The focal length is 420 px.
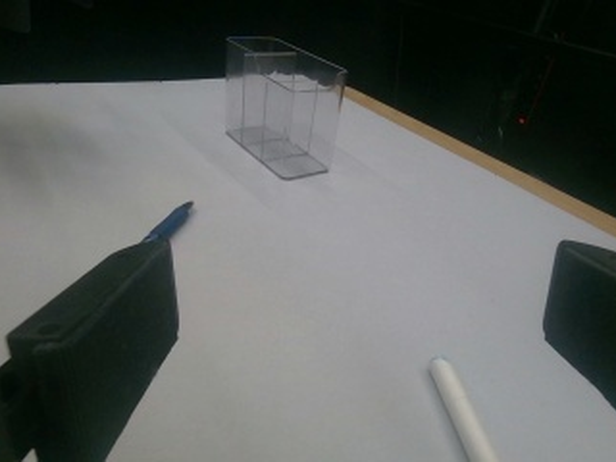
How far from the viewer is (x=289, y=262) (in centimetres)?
29.8

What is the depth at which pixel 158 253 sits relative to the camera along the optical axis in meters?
0.083

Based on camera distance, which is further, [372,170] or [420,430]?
[372,170]

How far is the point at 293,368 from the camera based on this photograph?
0.225 meters

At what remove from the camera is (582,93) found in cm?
166.7

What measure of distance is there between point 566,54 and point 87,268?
1.175 metres

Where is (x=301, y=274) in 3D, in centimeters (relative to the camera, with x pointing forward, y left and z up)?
(29.0, 0.5, -3.0)

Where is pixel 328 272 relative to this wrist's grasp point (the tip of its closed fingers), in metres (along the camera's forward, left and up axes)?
(0.183, -0.004, -0.021)

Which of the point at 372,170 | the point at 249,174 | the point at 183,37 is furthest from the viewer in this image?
the point at 183,37

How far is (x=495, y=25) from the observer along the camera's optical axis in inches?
44.83

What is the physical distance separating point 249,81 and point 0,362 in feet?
0.974

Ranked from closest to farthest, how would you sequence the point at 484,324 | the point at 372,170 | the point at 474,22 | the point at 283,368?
the point at 283,368 → the point at 484,324 → the point at 372,170 → the point at 474,22

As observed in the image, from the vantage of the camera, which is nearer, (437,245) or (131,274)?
(131,274)

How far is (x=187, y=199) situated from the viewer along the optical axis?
1.142 ft

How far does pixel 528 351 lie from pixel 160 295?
250 millimetres

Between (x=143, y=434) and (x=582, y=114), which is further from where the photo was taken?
(x=582, y=114)

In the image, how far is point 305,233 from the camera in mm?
330

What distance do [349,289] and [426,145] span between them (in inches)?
12.44

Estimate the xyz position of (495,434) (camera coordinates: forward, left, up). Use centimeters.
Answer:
(20.8, -9.5, -10.3)

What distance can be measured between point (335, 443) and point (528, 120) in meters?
2.093

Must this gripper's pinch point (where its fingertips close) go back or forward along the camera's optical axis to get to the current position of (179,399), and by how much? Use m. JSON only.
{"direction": "forward", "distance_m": 0.089}

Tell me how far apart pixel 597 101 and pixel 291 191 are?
1.741 metres

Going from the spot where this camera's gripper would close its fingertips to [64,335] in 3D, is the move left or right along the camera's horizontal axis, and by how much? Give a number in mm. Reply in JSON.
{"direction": "left", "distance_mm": 44}

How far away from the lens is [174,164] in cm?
39.5

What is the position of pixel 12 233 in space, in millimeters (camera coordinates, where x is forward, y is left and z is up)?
(282, 199, -2)

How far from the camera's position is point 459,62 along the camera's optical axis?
1540 mm

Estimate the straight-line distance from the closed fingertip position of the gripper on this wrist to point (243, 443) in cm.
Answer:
12.2
